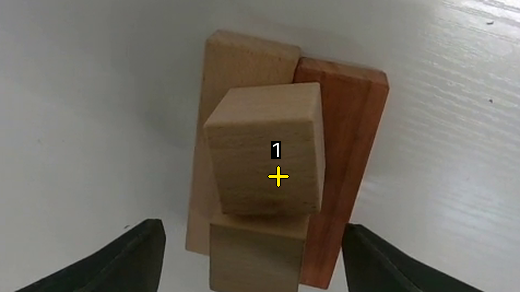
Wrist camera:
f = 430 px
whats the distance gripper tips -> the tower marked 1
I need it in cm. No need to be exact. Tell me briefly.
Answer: Looks like 4 cm.
